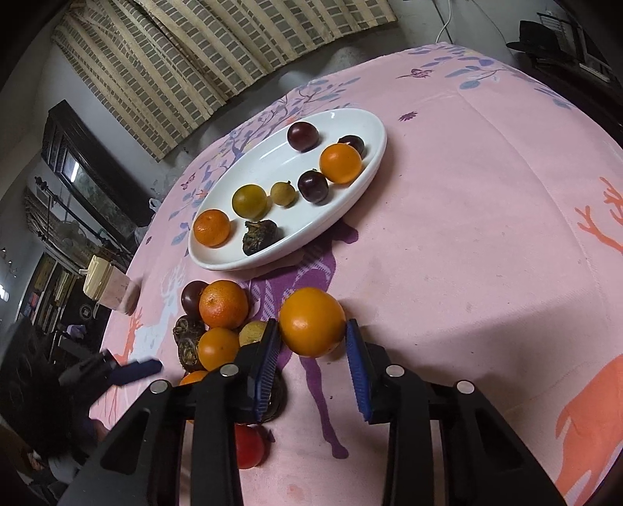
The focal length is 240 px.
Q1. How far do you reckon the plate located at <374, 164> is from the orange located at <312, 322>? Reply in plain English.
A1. I'd say 0.124 metres.

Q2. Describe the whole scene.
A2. A white oval plate holds several small round items in orange, green and dark purple, along with a dark, wrinkled one. More items like these are clustered in front of the plate, near a black gripper. A patterned curtain and a cluttered room are visible in the background.

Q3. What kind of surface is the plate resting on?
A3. It rests on a table covered with a pink cloth printed with animals and branches.

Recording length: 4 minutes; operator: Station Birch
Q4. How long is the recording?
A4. The recording is 4 minutes long.

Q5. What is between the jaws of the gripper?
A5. A round orange fruit

